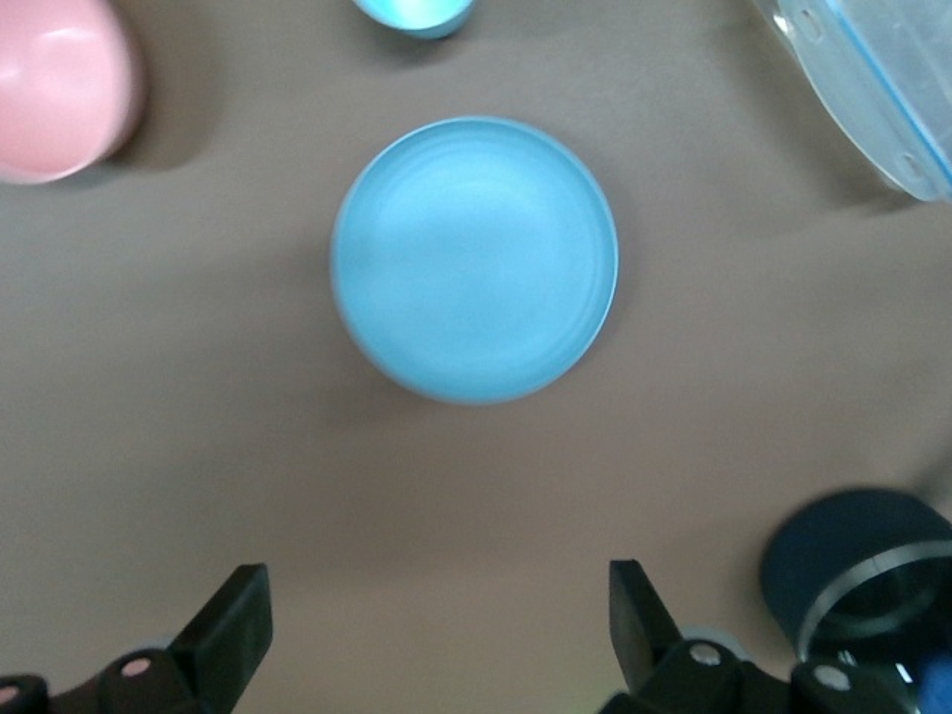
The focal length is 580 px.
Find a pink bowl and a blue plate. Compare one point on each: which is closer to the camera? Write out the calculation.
Pink bowl: at (70, 67), depth: about 38.0 cm
Blue plate: at (473, 259), depth: about 41.8 cm
Depths: 38.0 < 41.8
Answer: pink bowl
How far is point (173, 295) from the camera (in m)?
0.44
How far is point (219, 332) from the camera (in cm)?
44.5
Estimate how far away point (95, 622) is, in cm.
53.6
